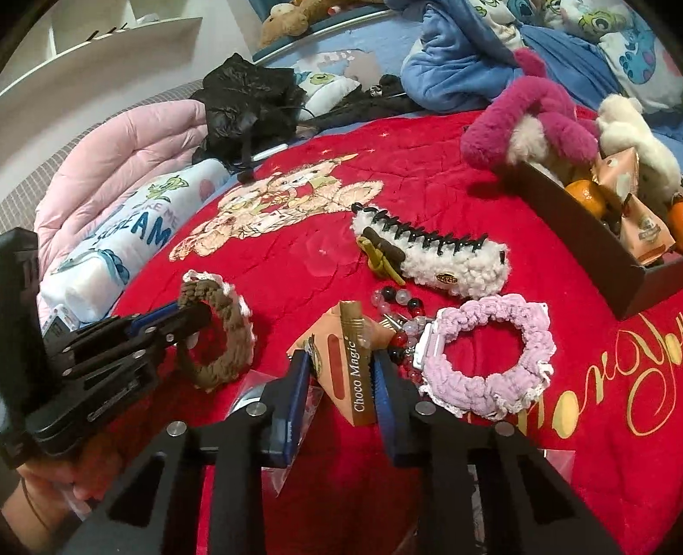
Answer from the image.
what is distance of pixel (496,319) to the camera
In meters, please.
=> I'd estimate 0.118 meters.
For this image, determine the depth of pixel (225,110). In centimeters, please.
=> Depth: 77.9 centimeters.
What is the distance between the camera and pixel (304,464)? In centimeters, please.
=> Estimated at 10.2 centimeters.
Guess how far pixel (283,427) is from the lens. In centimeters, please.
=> It's 6.8 centimeters away.
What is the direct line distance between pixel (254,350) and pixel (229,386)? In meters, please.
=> I get 0.030 meters.
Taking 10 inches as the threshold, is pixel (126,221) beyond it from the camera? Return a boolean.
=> True
